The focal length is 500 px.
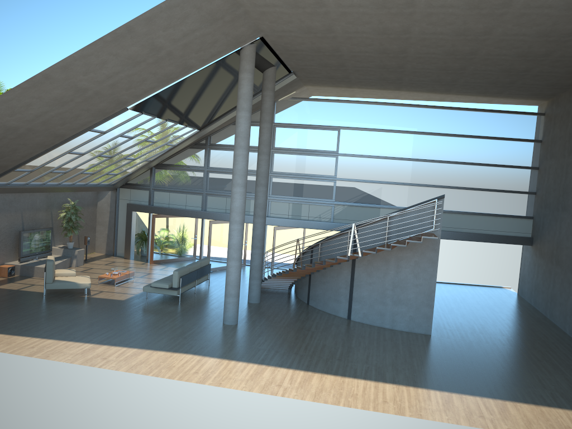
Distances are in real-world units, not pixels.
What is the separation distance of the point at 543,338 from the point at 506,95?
830 centimetres

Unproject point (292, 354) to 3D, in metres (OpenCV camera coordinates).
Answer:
(0.15, 3.01, 10.67)

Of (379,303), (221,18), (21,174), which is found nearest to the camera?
(221,18)

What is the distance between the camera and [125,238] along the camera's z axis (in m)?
20.2

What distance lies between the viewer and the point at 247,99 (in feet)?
39.5

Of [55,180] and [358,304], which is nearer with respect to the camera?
[358,304]

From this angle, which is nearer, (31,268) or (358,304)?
(358,304)

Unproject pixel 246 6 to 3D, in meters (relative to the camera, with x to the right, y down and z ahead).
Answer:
(-0.79, -4.16, 9.92)

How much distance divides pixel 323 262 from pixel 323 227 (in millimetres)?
5412

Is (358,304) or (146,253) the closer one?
(358,304)

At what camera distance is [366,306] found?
13.4 metres

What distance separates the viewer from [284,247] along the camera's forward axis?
61.5 feet

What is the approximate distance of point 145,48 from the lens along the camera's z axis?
9960mm

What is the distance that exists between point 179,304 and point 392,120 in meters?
9.85

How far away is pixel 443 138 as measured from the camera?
58.5ft

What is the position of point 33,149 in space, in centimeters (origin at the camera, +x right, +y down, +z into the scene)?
(-647, -166, 1272)

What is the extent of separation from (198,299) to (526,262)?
12.0 m

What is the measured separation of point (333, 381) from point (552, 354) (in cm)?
608

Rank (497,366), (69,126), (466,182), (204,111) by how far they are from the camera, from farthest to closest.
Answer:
(466,182) > (204,111) > (69,126) > (497,366)

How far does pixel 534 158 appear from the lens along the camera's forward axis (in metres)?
17.8

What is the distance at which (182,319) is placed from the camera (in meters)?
12.6

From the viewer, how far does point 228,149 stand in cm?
1879

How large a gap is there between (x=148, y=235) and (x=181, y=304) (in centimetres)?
675
